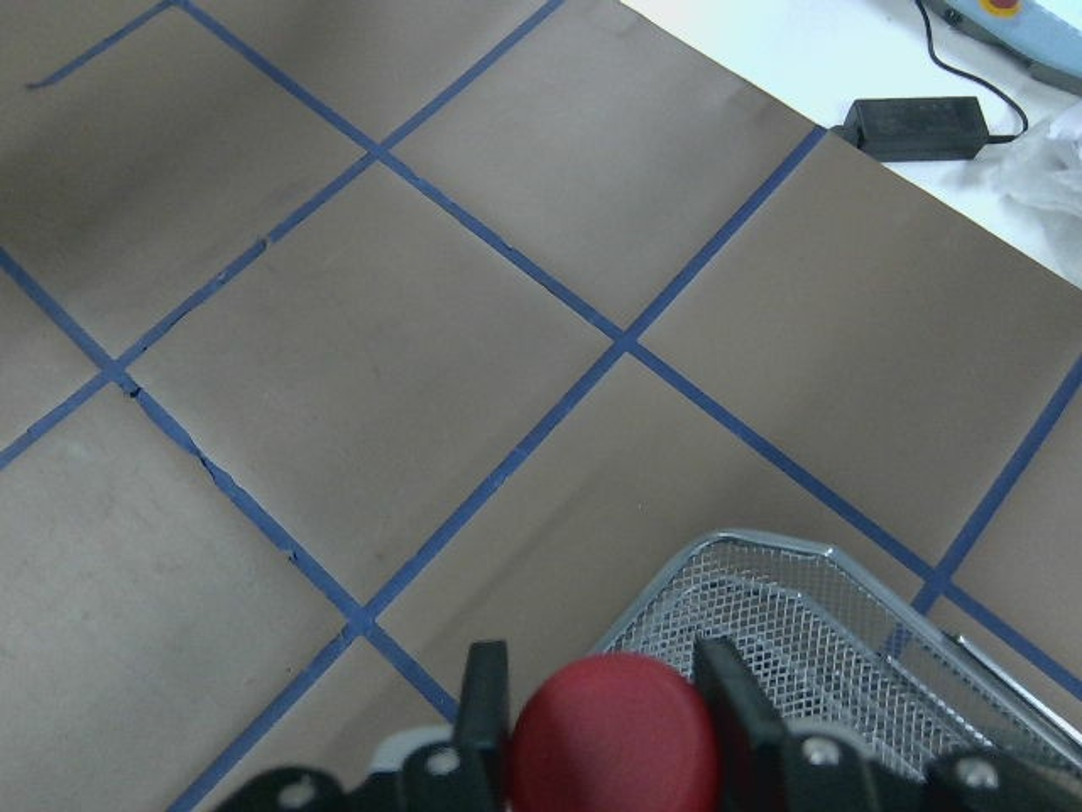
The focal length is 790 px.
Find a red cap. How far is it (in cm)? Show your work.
Pixel: (614, 736)
Opposite edges: (514, 733), (712, 733)
Apparent size = 712 - 514 = 198 px
True size ≈ 3.3 cm
Depth = focal length × true size / apparent size = 790 × 3.3 / 198 = 13.2 cm
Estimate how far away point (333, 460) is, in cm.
48.7
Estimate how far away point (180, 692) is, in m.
0.434
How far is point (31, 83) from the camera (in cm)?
61.1
